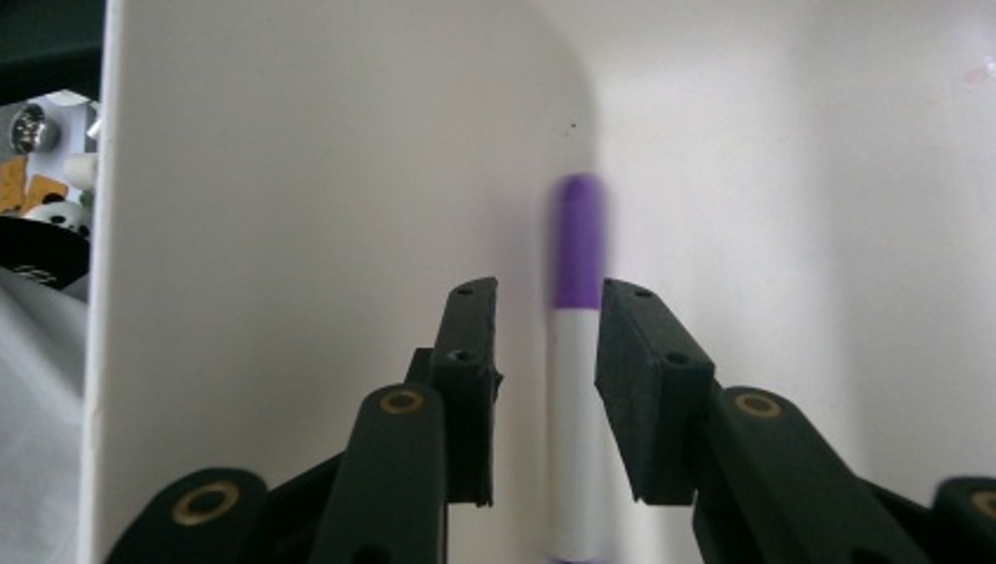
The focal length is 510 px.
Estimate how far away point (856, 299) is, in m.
0.15
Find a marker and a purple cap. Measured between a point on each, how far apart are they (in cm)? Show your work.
Marker: pixel (576, 445), depth ≈ 16.6 cm
Purple cap: pixel (579, 198), depth ≈ 17.8 cm
Gap in the image plane ≈ 8.3 cm
Depth gap = 17.8 - 16.6 = 1.2 cm
Total distance = √(gap in the image plane² + depth gap²) = √(8.3² + 1.2²) = 8.4 cm
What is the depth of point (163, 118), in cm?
6.3
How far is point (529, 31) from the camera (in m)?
0.16
